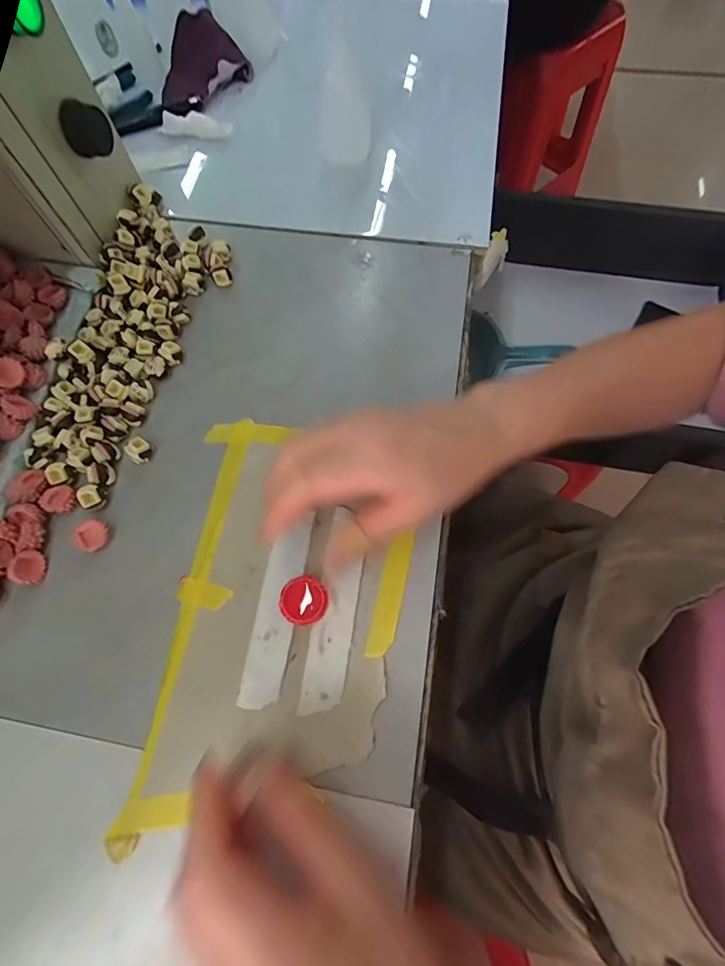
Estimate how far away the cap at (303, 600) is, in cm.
25.1
